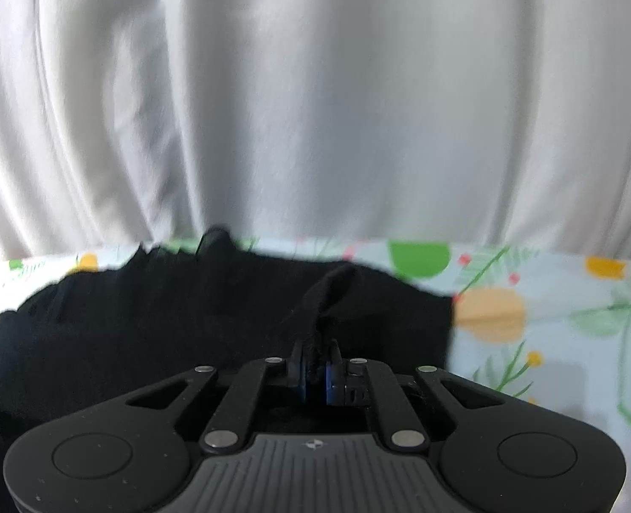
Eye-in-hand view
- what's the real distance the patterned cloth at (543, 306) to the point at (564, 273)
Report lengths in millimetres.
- About 55 mm.
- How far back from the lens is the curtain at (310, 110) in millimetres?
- About 274 mm.
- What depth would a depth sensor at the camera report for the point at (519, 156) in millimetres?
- About 272 mm.
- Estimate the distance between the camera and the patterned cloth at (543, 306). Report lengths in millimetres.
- About 216 mm.
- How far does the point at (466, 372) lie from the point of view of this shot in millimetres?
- About 185 mm.
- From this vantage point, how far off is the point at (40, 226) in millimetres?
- About 357 mm.
